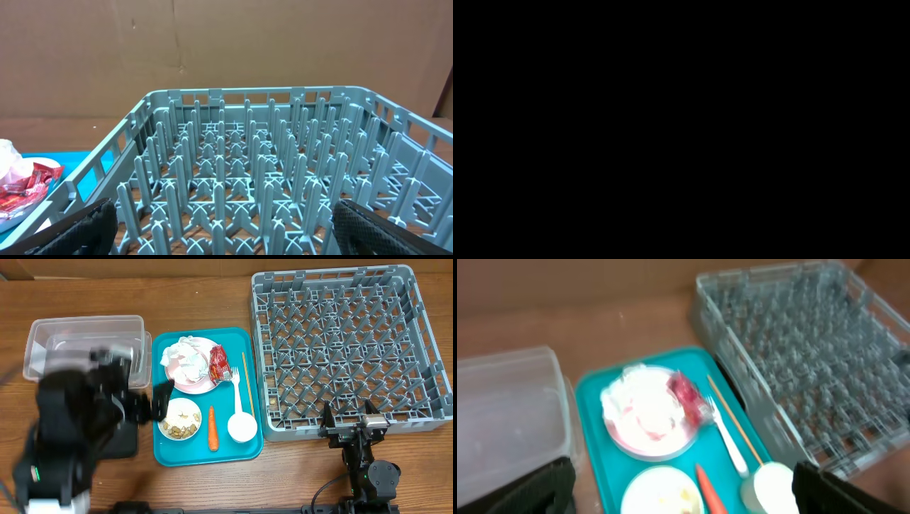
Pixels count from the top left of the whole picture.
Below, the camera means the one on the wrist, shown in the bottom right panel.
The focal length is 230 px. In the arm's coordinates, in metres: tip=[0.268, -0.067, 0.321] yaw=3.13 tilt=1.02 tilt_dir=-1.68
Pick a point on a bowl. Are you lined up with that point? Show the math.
Bowl: at (662, 496)
Going straight down, the gripper lands at: (650, 513)
Offset right in the image ~ 0.018 m
Offset up in the image ~ 0.025 m
Image right, in the arm's axes = (cos(yaw), sin(yaw)) = (cos(3.13), sin(3.13)) = (-1.000, 0.012)
Image up, in the arm's axes = (-sin(yaw), cos(yaw)) = (-0.012, -1.000)
Move = offset right * image right + offset up * image up = 0.018 * (-1.000, 0.012) + 0.025 * (-0.012, -1.000) = (-0.018, -0.025) m
Target = tip + move = (0.268, -0.067) + (-0.018, -0.025) = (0.250, -0.092) m
Length of the move = sqrt((-0.018)**2 + (-0.025)**2) = 0.031 m
Lined up (within 0.02 m)? 0.031 >= 0.02, so no
